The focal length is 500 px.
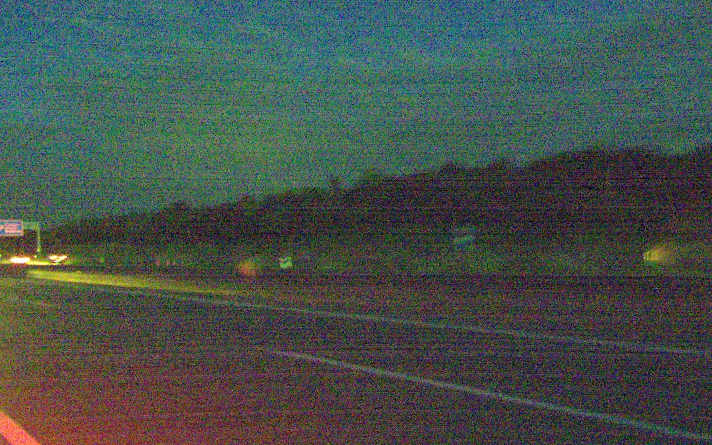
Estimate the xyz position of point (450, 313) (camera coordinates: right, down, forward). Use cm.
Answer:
(222, 207, 1148)

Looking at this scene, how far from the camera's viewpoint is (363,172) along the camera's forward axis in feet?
170

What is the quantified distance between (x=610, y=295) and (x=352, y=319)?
5306 millimetres

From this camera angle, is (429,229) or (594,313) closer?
(594,313)

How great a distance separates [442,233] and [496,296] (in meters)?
30.6

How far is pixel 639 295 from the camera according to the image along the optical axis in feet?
28.7

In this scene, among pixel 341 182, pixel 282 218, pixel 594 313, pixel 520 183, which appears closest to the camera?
pixel 594 313

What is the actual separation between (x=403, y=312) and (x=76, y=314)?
341 inches

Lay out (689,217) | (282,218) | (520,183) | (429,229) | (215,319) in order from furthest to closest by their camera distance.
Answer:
(282,218) → (429,229) → (520,183) → (689,217) → (215,319)

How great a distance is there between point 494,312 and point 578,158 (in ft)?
96.7

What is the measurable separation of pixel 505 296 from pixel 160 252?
250ft

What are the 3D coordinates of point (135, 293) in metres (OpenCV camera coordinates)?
(-8.89, 2.85, 21.05)

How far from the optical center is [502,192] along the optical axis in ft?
130

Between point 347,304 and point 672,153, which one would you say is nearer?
point 347,304

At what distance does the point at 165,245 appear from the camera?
266ft

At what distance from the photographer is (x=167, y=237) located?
265 ft

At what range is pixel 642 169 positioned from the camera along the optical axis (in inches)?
1276

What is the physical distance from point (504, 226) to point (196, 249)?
155 feet

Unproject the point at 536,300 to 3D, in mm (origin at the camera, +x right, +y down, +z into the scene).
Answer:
(3783, 1592, 10168)

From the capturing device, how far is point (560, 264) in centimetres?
2881

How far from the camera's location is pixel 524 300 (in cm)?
1034

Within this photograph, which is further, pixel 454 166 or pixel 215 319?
pixel 454 166

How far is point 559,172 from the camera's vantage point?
37.1m
